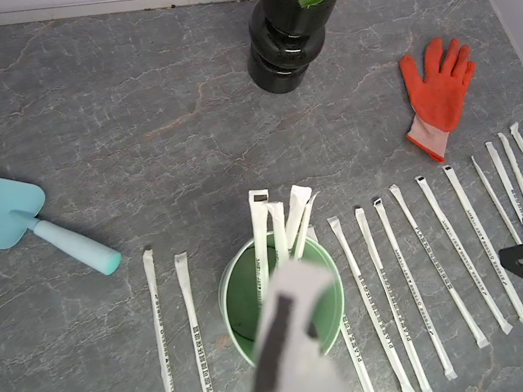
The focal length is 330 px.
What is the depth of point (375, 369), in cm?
41.5
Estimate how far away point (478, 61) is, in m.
0.613
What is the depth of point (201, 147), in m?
0.459
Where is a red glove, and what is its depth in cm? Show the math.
Position in the image: (435, 97)
Opposite edges: (406, 88), (462, 105)
Size in pixels = sqrt((462 - 406)^2 + (105 - 88)^2) = 59 px
True size: about 10.2 cm
Distance from the camera = focal length * true size / size in pixels = 330 * 10.2 / 59 = 57.1 cm
